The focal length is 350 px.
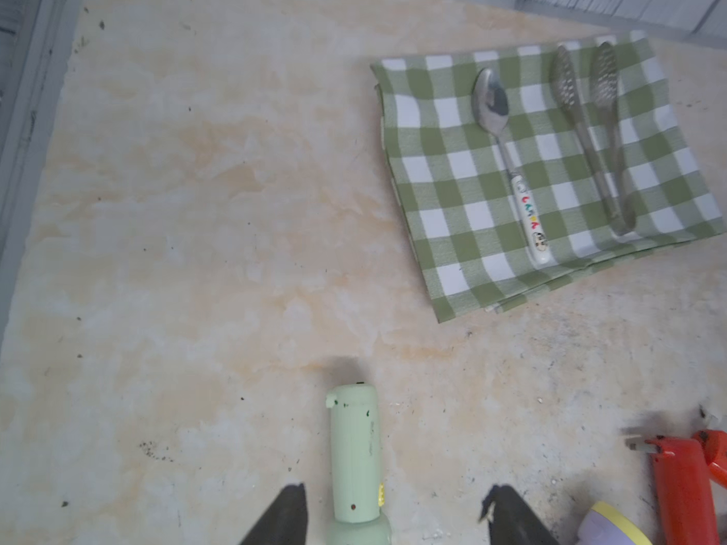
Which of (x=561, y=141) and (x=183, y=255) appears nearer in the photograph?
(x=183, y=255)

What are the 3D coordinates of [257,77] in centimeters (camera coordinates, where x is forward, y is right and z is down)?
(33.6, -9.4, -16.4)

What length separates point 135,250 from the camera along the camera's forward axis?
288mm

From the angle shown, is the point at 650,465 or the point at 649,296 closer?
the point at 650,465

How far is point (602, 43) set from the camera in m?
0.364

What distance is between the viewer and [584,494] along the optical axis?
267 millimetres

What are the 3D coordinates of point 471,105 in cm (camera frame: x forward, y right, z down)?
(32.5, 10.2, -14.3)

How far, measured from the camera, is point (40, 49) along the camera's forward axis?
33.0 cm

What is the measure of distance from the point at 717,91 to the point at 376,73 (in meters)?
0.410

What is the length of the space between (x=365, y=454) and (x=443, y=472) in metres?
0.078

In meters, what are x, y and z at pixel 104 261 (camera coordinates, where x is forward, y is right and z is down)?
(0.284, -0.199, -0.006)

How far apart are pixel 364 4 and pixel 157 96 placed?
215 millimetres

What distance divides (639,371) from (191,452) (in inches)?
15.16

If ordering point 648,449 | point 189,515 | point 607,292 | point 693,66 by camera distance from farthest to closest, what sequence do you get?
point 693,66, point 607,292, point 648,449, point 189,515

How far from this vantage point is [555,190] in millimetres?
324

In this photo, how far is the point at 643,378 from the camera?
296mm

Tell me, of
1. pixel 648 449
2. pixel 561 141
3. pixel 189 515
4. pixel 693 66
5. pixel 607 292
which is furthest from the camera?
pixel 693 66

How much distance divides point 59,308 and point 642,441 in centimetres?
48.7

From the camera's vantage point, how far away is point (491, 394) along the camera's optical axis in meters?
0.281

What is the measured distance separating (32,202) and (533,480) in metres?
0.451

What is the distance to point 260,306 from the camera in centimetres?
28.4

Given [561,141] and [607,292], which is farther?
[561,141]

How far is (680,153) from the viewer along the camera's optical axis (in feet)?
1.100
